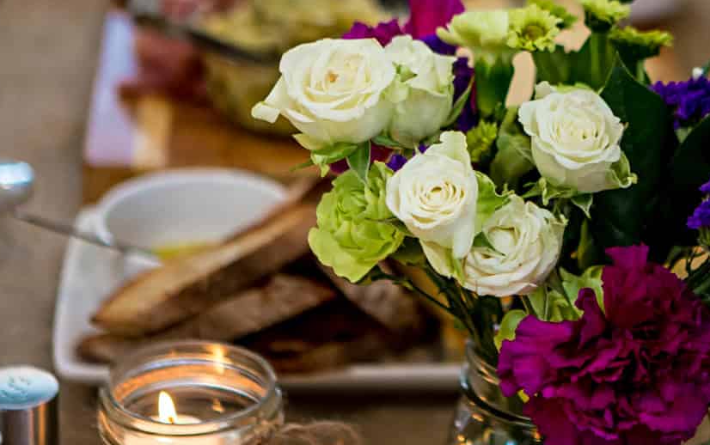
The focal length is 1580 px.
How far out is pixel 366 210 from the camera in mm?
597

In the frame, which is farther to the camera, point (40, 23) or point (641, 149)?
point (40, 23)

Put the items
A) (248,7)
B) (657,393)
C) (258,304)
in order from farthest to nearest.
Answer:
(248,7) > (258,304) > (657,393)

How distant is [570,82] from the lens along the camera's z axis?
652 millimetres

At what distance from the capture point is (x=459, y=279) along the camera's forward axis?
585 millimetres

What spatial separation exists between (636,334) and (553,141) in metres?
0.08

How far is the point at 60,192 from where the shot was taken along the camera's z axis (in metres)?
1.14

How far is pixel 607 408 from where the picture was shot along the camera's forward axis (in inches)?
22.5

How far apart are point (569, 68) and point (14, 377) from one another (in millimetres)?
301

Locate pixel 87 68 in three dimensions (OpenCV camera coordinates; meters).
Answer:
(-0.22, -0.13, 1.33)

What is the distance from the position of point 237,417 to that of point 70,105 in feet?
2.03

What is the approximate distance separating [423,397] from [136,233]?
224 millimetres

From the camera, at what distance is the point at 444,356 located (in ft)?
3.01

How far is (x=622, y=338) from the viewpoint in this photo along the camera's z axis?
572 millimetres

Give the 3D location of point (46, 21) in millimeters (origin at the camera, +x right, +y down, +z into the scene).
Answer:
(-270, -177, 1416)

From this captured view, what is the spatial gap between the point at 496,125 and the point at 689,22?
830mm

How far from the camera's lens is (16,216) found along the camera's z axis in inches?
40.2

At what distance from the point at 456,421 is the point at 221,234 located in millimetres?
362

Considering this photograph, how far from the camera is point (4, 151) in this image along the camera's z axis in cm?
119

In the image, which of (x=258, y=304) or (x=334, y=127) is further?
(x=258, y=304)

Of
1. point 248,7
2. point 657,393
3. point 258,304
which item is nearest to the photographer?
point 657,393

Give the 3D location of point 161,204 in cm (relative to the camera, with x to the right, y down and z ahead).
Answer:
(-12, -1, 102)
